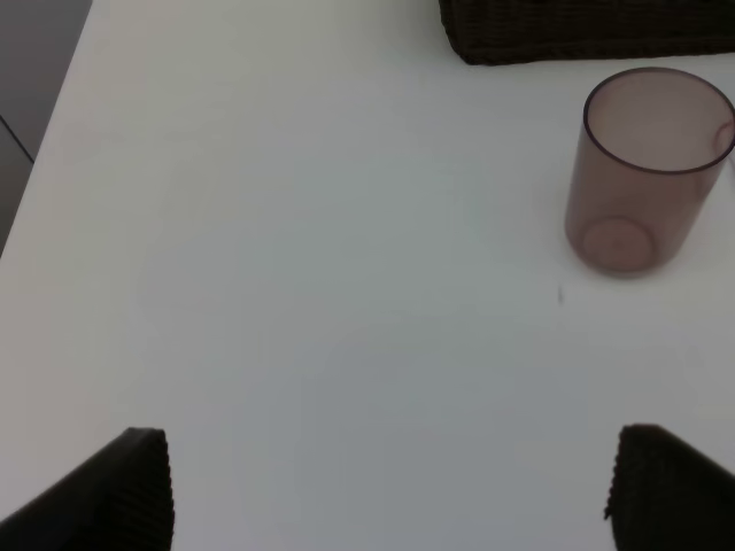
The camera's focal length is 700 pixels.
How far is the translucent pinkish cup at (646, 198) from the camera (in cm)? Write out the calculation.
Real size ≈ 10.6 cm
Opposite edges: (634, 274), (669, 69)
Size in pixels = √((669 - 634)² + (274 - 69)²) = 208 px
Depth = focal length × real size / size in pixels = 700 × 10.6 / 208 = 35.7 cm
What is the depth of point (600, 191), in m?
0.34
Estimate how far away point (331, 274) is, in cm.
40.8
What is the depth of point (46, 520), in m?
0.08
